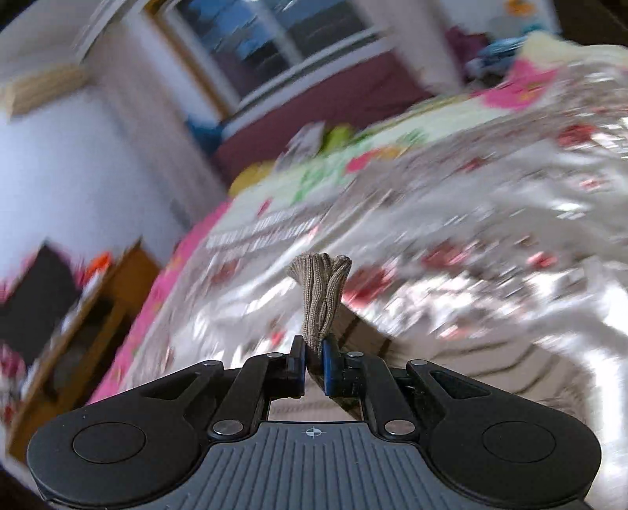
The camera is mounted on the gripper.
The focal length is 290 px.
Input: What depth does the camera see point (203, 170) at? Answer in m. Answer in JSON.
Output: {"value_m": 2.09}
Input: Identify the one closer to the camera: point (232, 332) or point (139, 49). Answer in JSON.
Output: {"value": "point (232, 332)"}
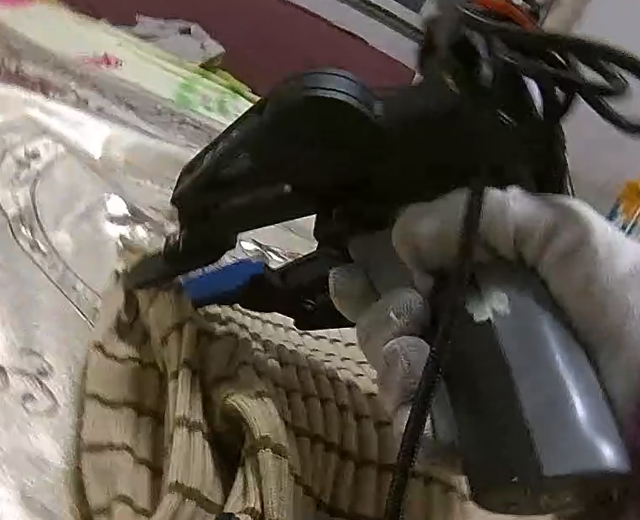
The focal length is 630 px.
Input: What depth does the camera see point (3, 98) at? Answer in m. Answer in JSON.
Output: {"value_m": 0.50}
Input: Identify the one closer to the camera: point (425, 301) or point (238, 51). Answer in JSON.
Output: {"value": "point (425, 301)"}
